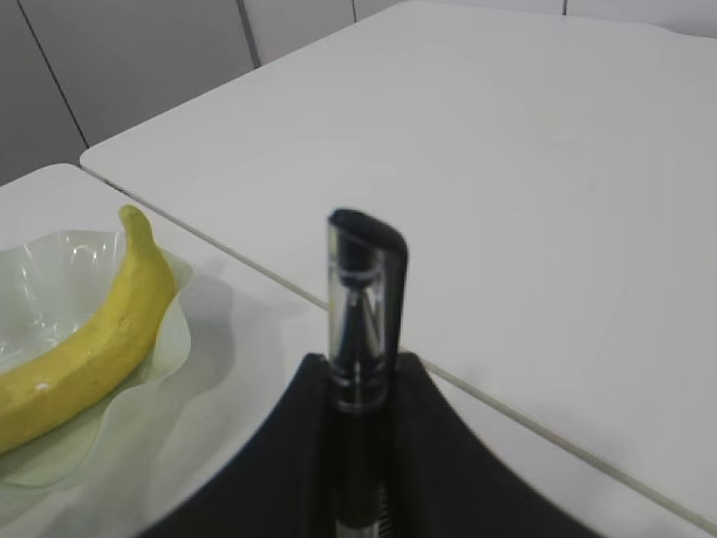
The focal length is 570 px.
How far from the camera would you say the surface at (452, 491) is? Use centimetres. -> 7
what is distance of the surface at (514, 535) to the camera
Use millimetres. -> 62
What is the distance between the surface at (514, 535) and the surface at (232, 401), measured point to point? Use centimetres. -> 31
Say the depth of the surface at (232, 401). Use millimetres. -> 350
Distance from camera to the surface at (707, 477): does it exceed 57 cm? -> No
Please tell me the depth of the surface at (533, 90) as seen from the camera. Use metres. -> 0.63
